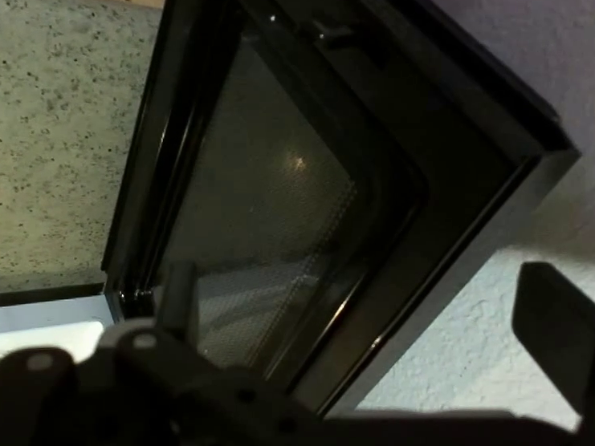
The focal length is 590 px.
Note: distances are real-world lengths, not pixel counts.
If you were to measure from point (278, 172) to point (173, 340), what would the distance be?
23.2 cm

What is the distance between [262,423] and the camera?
0.08 meters

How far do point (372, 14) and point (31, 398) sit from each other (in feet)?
0.65

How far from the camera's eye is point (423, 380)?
12.99 inches

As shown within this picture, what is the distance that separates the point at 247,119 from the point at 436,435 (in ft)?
0.94

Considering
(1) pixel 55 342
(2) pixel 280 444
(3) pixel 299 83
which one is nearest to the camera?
(2) pixel 280 444

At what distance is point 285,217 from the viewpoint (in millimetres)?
340

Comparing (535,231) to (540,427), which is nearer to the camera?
(540,427)

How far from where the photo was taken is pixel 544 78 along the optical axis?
273 mm

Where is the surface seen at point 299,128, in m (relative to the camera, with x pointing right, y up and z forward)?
(0.000, 0.050, 0.316)

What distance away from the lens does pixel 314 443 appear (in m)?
0.08

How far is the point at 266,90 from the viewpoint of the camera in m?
0.34

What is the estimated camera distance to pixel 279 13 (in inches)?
11.20

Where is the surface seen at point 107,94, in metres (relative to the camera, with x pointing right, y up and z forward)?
(-0.144, 0.098, 0.436)

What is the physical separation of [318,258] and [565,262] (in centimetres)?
11.7

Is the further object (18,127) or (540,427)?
(18,127)

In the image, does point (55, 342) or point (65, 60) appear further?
point (55, 342)

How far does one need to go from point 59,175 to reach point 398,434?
0.44 metres

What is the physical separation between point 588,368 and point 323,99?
6.73 inches

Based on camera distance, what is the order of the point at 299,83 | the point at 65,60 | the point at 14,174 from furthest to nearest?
the point at 14,174 > the point at 65,60 > the point at 299,83

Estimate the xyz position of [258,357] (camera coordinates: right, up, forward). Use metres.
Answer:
(-0.025, -0.085, 0.369)

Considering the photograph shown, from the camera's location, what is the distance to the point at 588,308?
0.14m

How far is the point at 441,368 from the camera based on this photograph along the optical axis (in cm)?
32.1
